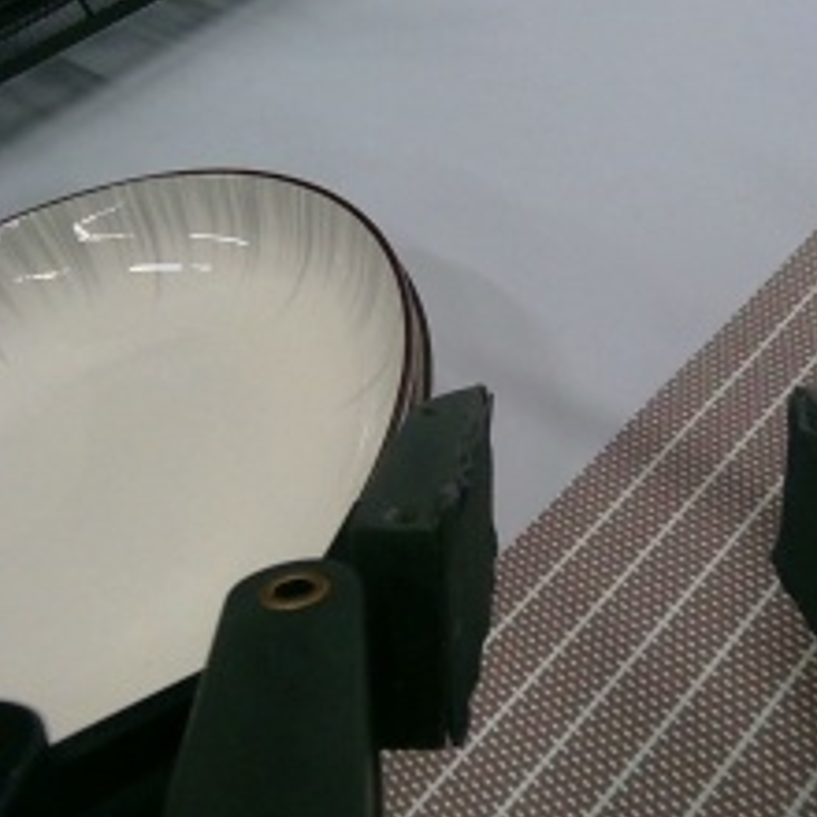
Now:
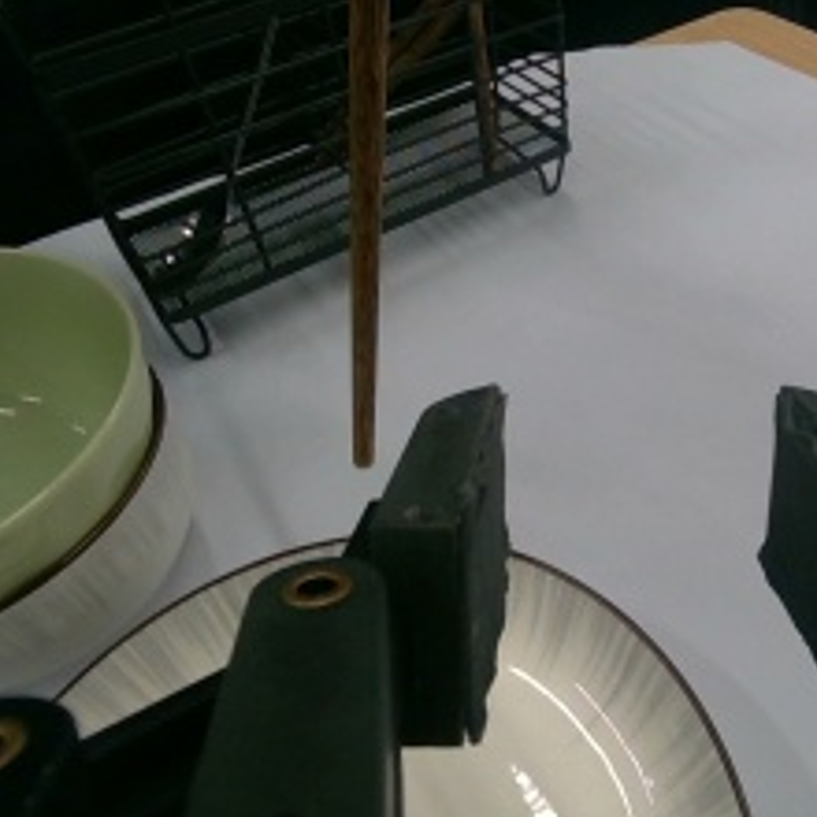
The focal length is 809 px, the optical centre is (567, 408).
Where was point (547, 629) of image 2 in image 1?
[245, 231]
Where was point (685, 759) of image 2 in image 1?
[360, 265]
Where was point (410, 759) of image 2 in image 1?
[139, 374]
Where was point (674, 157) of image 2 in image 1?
out of view
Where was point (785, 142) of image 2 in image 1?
out of view
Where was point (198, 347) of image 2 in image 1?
out of view
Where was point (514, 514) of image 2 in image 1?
[247, 210]
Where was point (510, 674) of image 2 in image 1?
[225, 286]
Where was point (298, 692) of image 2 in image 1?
on the gripper
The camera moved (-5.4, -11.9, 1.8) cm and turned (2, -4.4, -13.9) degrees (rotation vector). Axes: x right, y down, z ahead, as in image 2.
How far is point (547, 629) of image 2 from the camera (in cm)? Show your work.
Match in image 1: (245, 231)
Lens distortion: small
Without the rotation = (245, 231) rotated by (-2, 4.4, 13.9) degrees = (363, 202)
Disparity in y = 202 - 629 = -427 px
Pixels from centre = 202 - 408 = -206 px
Depth = (focal length · move down - pixels from centre · move ahead) / disparity = (809 · (-11.9) - (-206) · 1.8) / (-427) = (-9627.1 - (-370.8)) / (-427) = -9256.3 / (-427) = 21.7 cm
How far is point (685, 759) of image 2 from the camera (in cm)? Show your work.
Match in image 1: (360, 265)
Lens distortion: small
Without the rotation = (360, 265) rotated by (-2, 4.4, 13.9) degrees = (461, 259)
Disparity in y = 259 - 759 = -500 px
Pixels from centre = 259 - 408 = -149 px
Depth = (focal length · move down - pixels from centre · move ahead) / disparity = (809 · (-11.9) - (-149) · 1.8) / (-500) = (-9627.1 - (-268.2)) / (-500) = -9358.9 / (-500) = 18.7 cm
